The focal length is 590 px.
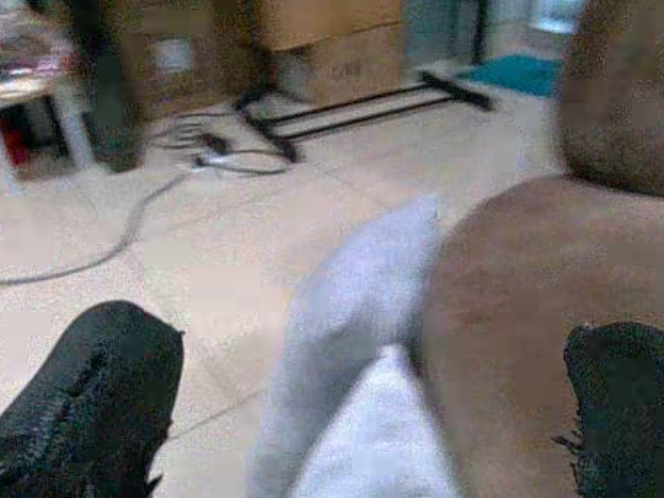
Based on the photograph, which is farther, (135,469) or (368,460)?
(368,460)

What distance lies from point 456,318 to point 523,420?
11.3cm

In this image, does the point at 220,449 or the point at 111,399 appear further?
the point at 220,449

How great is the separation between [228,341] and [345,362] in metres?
0.547

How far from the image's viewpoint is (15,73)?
139.1 cm

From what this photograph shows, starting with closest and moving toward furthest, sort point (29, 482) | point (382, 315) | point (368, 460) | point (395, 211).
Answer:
point (29, 482)
point (368, 460)
point (382, 315)
point (395, 211)

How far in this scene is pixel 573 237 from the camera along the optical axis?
1.643ft

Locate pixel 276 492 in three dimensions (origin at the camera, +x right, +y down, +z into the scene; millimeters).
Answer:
(-60, 267, 628)

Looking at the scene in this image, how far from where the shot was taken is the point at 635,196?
0.574 meters

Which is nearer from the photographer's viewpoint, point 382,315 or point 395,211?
point 382,315

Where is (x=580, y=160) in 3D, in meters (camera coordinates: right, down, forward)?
(0.258, -0.091, 0.617)

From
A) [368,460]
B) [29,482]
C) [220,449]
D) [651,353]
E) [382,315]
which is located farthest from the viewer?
[220,449]

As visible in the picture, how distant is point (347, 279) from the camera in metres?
0.515

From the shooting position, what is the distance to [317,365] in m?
0.501

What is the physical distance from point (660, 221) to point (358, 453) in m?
0.342

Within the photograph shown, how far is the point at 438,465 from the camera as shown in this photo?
0.373 m

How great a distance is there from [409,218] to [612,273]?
0.219 meters

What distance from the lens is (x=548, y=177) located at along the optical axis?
0.643 metres

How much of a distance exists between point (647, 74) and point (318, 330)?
0.381m

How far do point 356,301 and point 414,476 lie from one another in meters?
0.171

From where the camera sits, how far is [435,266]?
0.542 m

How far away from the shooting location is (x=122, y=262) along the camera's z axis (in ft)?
4.024

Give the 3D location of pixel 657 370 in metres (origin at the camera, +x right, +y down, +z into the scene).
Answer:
(0.044, 0.016, 0.078)
